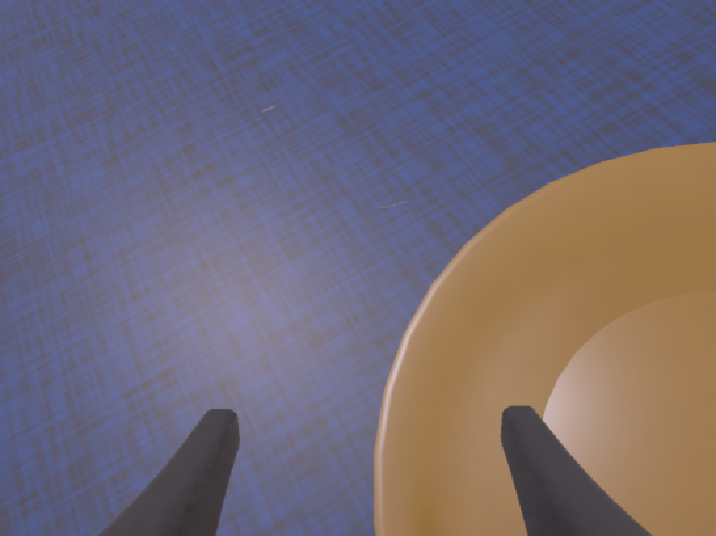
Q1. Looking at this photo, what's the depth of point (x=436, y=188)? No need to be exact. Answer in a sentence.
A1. Seen from the camera, point (x=436, y=188) lies at a depth of 10 inches.

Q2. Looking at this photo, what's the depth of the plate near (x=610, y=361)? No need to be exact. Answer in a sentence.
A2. Seen from the camera, the plate near (x=610, y=361) lies at a depth of 8 inches.

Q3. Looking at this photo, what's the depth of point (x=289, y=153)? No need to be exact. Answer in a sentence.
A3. Seen from the camera, point (x=289, y=153) lies at a depth of 11 inches.

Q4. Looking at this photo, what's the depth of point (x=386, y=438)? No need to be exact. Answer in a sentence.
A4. Seen from the camera, point (x=386, y=438) lies at a depth of 7 inches.

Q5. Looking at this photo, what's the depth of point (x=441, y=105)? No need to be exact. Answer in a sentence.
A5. Seen from the camera, point (x=441, y=105) lies at a depth of 11 inches.

